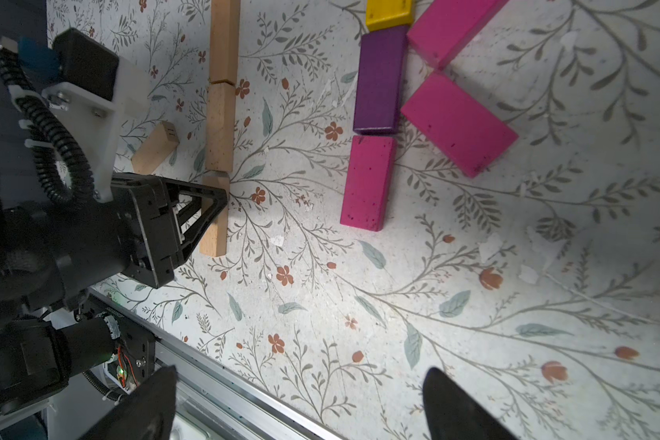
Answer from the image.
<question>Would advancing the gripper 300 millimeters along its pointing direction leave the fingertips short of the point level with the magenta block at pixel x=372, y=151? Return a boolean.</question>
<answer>false</answer>
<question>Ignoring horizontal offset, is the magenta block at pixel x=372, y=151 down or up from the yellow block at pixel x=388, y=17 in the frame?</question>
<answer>down</answer>
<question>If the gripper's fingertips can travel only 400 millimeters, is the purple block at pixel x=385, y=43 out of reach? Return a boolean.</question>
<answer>false</answer>
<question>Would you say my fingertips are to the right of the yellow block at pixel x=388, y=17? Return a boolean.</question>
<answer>false</answer>
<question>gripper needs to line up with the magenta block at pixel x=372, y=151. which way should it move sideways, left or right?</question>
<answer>right</answer>
